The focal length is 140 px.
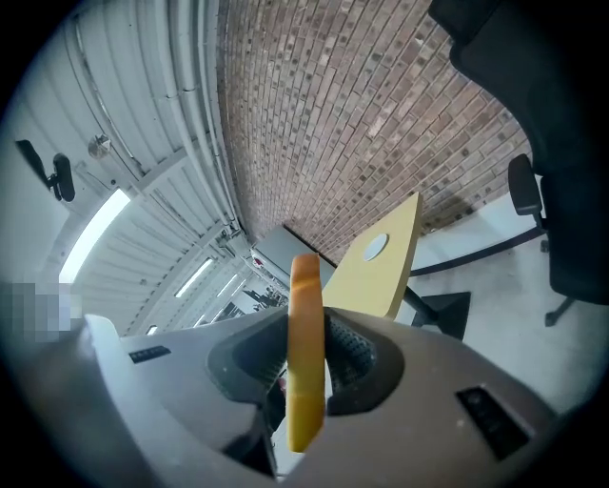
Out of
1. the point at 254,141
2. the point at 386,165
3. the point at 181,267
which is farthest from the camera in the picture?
the point at 181,267

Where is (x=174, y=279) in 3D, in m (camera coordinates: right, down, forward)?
(-3.014, 0.906, 2.575)

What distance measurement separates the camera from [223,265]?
16.096 feet

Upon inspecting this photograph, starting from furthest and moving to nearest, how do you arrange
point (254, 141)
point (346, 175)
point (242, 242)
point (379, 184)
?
point (242, 242) → point (254, 141) → point (346, 175) → point (379, 184)

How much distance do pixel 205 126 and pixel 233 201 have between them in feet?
5.313

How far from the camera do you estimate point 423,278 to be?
42.70 inches

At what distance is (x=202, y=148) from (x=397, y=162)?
1.911 m

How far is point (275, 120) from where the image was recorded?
3.007 feet

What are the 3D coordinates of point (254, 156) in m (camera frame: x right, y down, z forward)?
(-0.556, -0.909, 1.392)

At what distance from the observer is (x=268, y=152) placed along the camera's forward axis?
122.5 centimetres

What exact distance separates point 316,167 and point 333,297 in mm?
949

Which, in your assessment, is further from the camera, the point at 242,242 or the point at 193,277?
the point at 242,242

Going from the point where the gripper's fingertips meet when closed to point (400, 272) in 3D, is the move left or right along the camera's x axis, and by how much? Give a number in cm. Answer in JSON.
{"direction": "right", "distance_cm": 28.0}

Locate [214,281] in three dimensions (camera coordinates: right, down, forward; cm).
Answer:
(-355.4, 161.2, 496.6)

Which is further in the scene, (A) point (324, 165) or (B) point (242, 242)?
(B) point (242, 242)

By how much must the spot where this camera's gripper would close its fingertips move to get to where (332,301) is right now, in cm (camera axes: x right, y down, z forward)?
(13.8, 24.5, 55.6)

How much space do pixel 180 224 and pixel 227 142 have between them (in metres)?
1.780

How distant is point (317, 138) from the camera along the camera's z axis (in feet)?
2.858

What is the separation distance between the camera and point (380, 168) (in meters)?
0.780

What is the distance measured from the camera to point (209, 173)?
1741mm

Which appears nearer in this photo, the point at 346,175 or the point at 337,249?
the point at 346,175

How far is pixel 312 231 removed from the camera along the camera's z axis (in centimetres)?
184.2

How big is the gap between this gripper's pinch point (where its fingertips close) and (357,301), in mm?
437

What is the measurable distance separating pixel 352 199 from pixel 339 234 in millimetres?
531

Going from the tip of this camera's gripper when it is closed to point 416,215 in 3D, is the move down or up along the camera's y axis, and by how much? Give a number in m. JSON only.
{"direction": "up", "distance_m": 0.149}

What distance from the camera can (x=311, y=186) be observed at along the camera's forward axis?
1258 mm

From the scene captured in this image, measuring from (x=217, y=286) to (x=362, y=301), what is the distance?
599.7 centimetres
